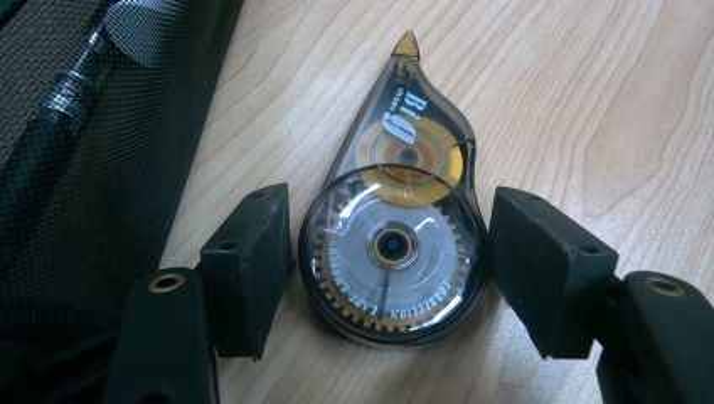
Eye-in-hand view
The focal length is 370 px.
distance from the surface at (329, 154) to the surface at (297, 283) ... 47 mm.
Euclidean distance the surface at (517, 228) to the surface at (386, 278) ... 32 mm.
Euclidean distance the surface at (352, 162) to the surface at (426, 145) ... 20 mm.
camera depth of the surface at (386, 278) ... 85 mm.
the surface at (329, 154) depth ... 121 mm.
